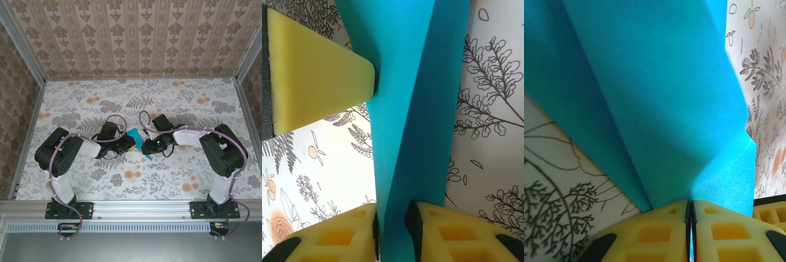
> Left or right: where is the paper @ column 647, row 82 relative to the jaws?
Left, as far as I can tell.
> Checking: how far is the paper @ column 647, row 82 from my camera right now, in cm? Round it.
Approximately 6 cm.
